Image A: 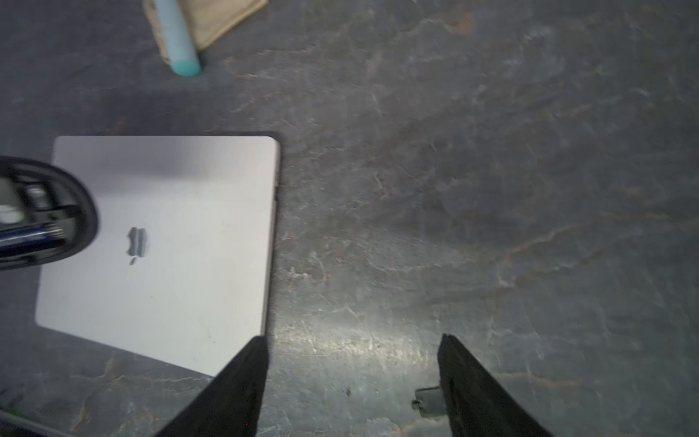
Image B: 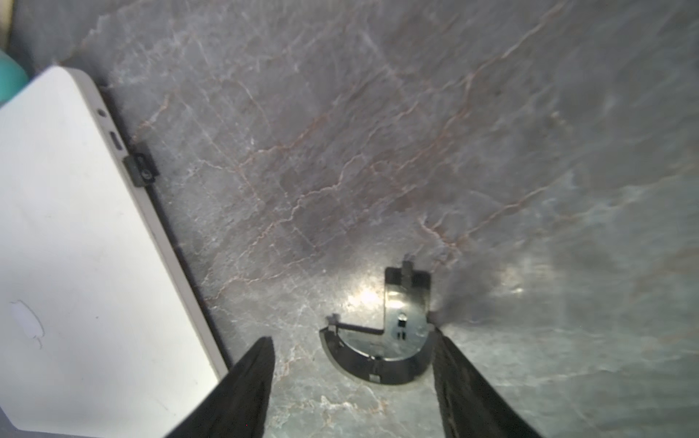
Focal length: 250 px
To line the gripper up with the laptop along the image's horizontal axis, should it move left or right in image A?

Left

